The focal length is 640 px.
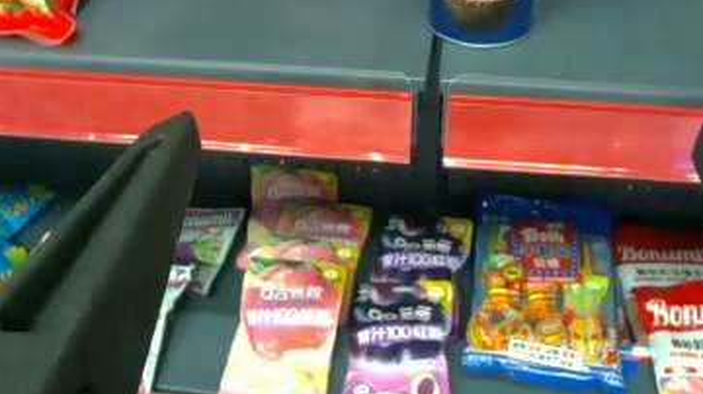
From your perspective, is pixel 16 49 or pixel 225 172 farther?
pixel 225 172

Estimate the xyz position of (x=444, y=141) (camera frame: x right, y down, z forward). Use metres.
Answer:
(0.052, -0.031, 0.350)

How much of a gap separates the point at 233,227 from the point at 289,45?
0.45 m

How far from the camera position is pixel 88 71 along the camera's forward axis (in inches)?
15.14

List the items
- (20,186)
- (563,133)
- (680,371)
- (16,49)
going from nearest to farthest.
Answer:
(563,133), (16,49), (680,371), (20,186)

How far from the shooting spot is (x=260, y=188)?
0.82 meters

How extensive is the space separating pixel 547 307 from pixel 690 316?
147 mm

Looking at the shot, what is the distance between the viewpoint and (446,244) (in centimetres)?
75.7

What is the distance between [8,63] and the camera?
0.40 meters

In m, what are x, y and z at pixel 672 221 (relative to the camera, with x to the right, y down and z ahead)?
(0.401, 0.030, 0.774)

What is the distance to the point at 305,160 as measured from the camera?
82.7 cm

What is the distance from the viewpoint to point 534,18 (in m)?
0.39

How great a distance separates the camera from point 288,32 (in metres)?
0.39

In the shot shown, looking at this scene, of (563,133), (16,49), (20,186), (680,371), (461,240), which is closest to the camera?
(563,133)

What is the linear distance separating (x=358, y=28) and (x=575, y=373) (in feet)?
1.41

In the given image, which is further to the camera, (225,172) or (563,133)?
(225,172)

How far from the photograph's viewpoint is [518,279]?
70.3 cm

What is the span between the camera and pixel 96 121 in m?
0.39

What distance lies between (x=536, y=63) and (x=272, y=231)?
1.582 feet

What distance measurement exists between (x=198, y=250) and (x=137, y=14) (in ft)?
1.36

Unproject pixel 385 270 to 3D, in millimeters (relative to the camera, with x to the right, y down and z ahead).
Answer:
(43, 83, 744)

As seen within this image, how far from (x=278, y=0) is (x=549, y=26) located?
6.93 inches
